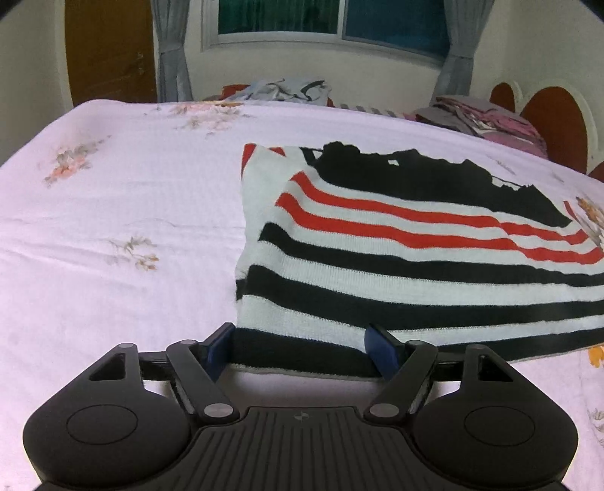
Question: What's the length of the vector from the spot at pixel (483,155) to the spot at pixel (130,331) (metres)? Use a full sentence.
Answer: The Euclidean distance from the spot at pixel (483,155) to the spot at pixel (130,331) measures 0.577 metres.

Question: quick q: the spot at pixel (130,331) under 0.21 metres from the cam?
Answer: Yes

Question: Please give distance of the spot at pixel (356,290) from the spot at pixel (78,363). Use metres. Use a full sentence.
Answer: distance from the spot at pixel (356,290) to the spot at pixel (78,363) is roughly 0.177 metres

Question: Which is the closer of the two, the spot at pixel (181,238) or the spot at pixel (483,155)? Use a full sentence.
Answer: In the comparison between the spot at pixel (181,238) and the spot at pixel (483,155), the closer to the camera is the spot at pixel (181,238).

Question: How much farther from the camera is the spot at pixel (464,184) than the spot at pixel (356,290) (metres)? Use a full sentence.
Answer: Along the optical axis, the spot at pixel (464,184) is offset behind the spot at pixel (356,290) by 0.134 metres.

